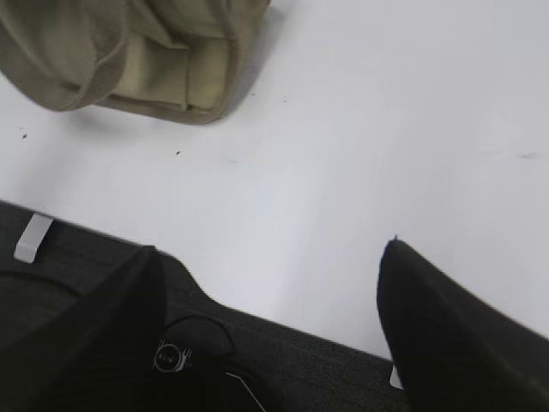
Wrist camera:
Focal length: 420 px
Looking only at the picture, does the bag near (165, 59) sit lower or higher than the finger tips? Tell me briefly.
In the picture, the bag near (165, 59) appears higher than the finger tips.

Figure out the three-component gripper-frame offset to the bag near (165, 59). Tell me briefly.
Head 8.1 centimeters to the left, 2.8 centimeters up and 25.5 centimeters forward.

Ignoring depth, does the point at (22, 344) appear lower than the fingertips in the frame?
Yes.

